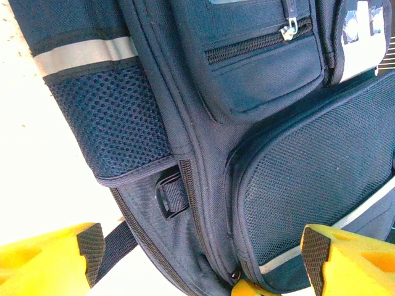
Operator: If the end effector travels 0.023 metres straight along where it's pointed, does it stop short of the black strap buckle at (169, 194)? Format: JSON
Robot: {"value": true}
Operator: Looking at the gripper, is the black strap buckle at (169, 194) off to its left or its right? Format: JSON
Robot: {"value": "left"}
